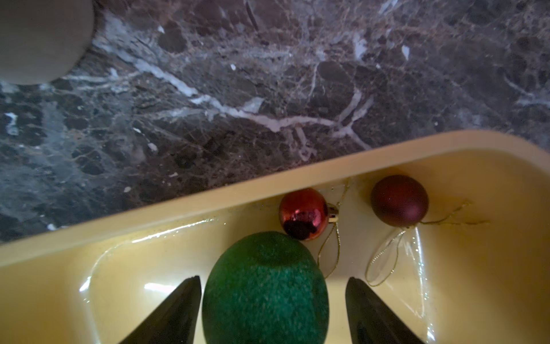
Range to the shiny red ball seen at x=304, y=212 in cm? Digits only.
10.0
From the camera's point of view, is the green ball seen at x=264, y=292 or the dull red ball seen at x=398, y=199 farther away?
dull red ball
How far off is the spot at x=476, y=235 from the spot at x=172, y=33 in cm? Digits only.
19.7
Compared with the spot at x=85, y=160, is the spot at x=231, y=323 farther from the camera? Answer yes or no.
No
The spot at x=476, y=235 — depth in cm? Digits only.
9.9
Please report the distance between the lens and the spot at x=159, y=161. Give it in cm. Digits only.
11.7
